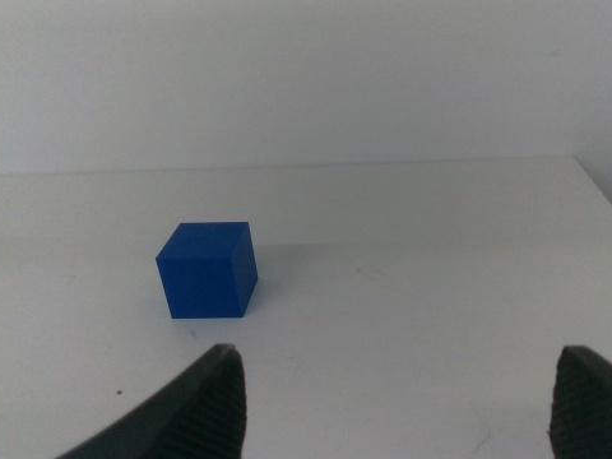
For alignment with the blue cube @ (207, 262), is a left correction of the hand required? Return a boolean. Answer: true
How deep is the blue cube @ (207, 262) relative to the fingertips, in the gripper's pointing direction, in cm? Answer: ~25.5 cm
